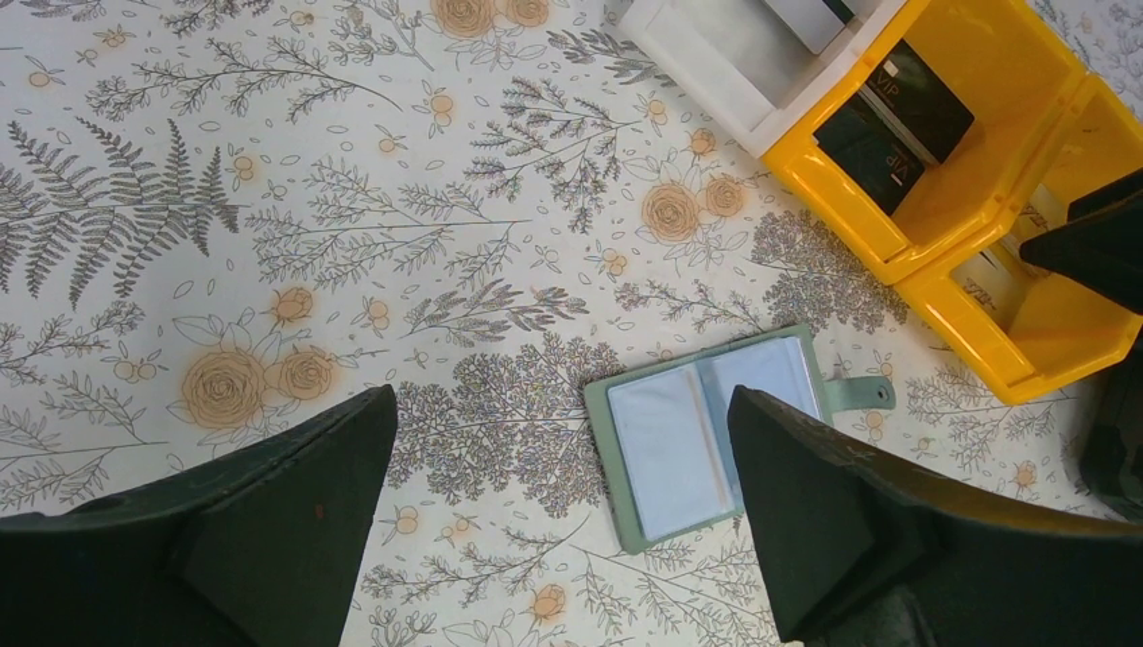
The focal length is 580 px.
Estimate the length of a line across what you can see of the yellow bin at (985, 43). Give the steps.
Actual size ≈ 13.0 cm
Edges: (864, 57), (1024, 206)
Apparent size = √((1024 - 864)² + (206 - 57)²) = 219 px
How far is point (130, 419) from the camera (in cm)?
29.3
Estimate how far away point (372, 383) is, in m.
0.32
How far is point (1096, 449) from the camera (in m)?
0.41
